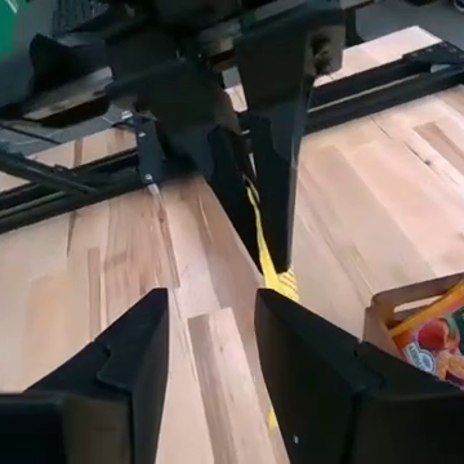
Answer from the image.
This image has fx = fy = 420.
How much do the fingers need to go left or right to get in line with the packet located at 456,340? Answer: right by 16.7 centimetres
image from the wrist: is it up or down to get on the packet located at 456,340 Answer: down
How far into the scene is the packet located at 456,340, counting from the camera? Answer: 26.6 centimetres
